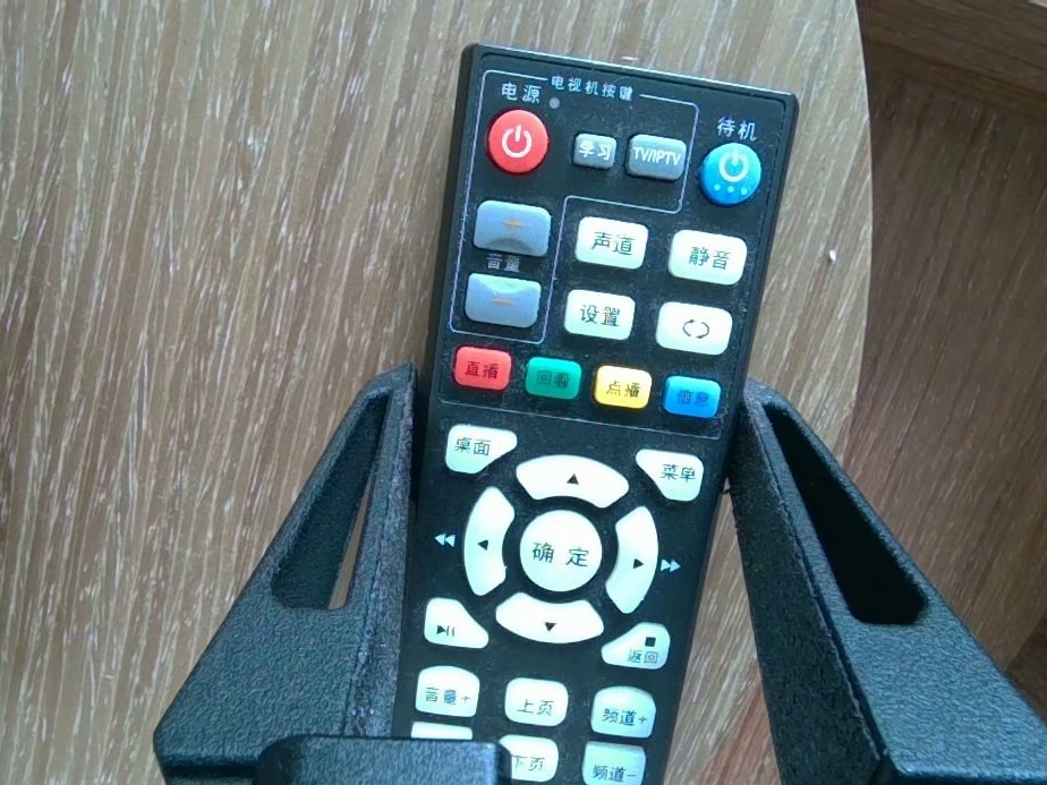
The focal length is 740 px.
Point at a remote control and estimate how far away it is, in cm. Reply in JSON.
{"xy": [614, 185], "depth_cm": 10.8}
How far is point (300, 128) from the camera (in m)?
0.12
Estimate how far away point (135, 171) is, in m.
0.12
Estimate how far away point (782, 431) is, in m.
0.11
